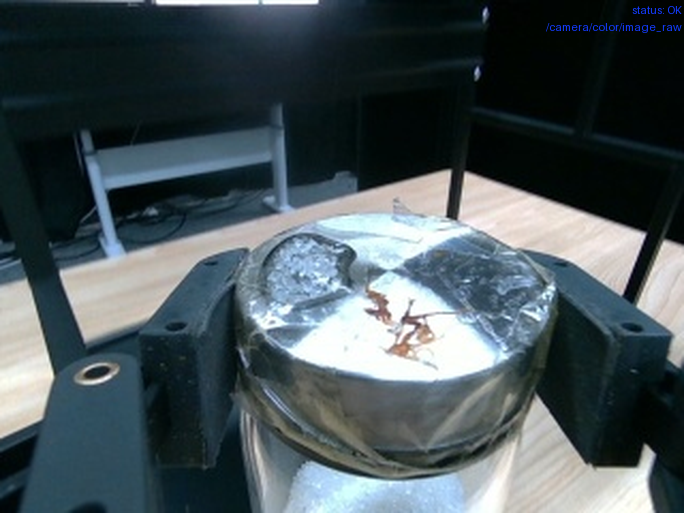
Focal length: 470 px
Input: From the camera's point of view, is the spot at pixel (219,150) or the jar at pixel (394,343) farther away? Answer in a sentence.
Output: Given the jar at pixel (394,343) and the spot at pixel (219,150), the farther one from the lens is the spot at pixel (219,150).
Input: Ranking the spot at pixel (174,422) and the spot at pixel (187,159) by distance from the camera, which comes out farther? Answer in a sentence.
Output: Measured from the camera, the farther of the spot at pixel (174,422) and the spot at pixel (187,159) is the spot at pixel (187,159).
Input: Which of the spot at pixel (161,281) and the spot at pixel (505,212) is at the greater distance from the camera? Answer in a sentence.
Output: Seen from the camera, of the spot at pixel (161,281) and the spot at pixel (505,212) the further one is the spot at pixel (505,212).
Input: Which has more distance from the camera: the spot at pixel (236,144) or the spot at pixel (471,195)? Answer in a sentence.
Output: Of the spot at pixel (471,195) and the spot at pixel (236,144), the one with the larger depth is the spot at pixel (236,144).
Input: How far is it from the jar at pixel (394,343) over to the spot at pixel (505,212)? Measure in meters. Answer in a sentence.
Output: Going straight from the jar at pixel (394,343) to the spot at pixel (505,212) covers 0.414 metres.
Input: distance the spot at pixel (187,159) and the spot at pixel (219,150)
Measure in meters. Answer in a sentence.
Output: The direct distance between the spot at pixel (187,159) and the spot at pixel (219,150) works out to 0.121 metres.
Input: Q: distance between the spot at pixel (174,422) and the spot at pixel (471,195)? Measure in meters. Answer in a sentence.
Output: A string stretched from the spot at pixel (174,422) to the spot at pixel (471,195) would measure 0.452 metres.
